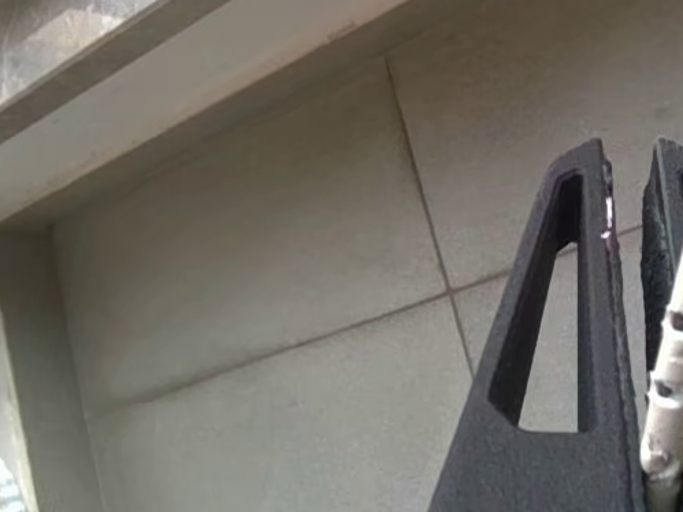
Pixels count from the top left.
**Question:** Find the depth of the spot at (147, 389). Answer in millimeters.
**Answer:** 1169 millimeters

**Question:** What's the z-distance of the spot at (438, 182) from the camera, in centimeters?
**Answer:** 86.5 centimeters

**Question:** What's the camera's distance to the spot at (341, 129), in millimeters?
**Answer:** 935 millimeters

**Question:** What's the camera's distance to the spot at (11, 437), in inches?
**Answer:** 45.6 inches

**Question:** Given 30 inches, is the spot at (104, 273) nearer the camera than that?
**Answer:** No

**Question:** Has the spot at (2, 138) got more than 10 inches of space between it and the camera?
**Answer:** Yes

